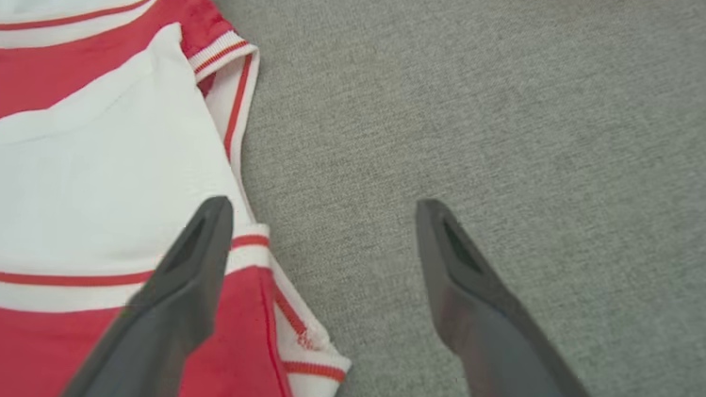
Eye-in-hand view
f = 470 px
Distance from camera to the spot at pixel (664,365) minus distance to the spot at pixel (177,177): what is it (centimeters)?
-4.1cm
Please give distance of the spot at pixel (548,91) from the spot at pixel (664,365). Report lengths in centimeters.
9.3cm
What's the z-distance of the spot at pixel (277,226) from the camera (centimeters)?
16.6cm
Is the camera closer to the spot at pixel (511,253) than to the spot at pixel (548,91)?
Yep
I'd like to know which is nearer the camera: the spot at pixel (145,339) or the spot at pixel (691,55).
The spot at pixel (145,339)
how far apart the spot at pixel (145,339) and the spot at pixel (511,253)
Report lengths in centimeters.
11.2cm
